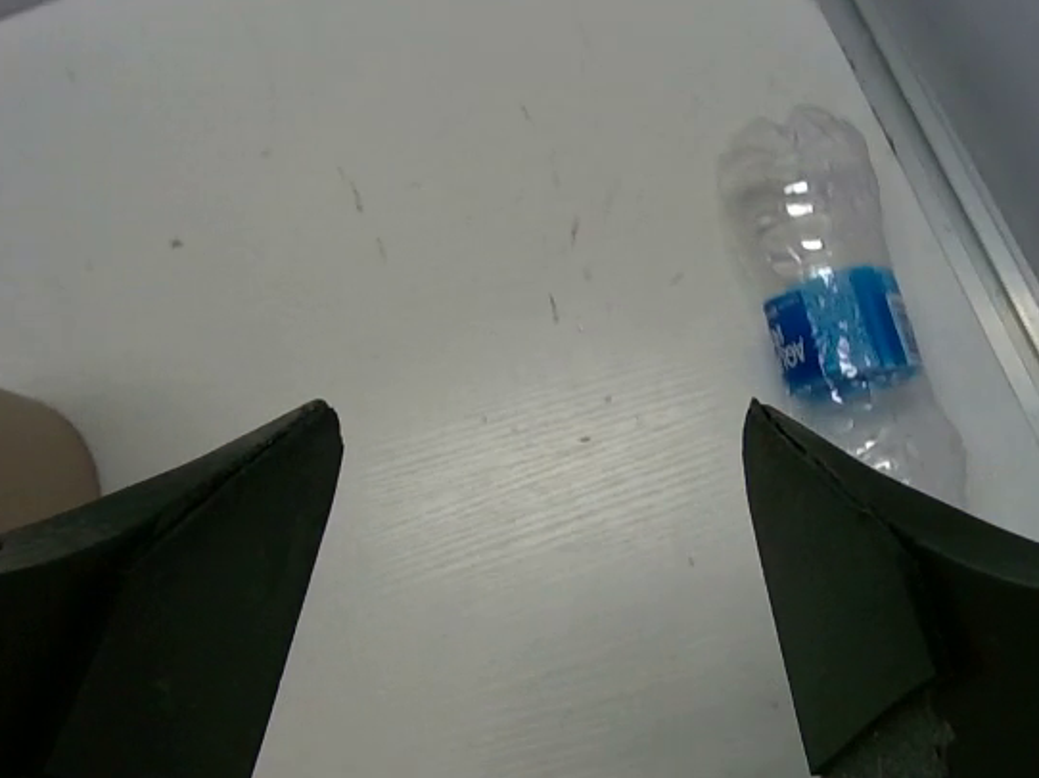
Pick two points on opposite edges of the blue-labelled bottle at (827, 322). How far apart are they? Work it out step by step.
Actual size ≈ 5.4 cm
Endpoints: (773, 340), (902, 298)
Apparent size = sqrt((902 - 773)^2 + (340 - 298)^2) = 136 px
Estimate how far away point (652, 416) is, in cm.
35.9
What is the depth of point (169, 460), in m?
0.392
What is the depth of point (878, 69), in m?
0.412
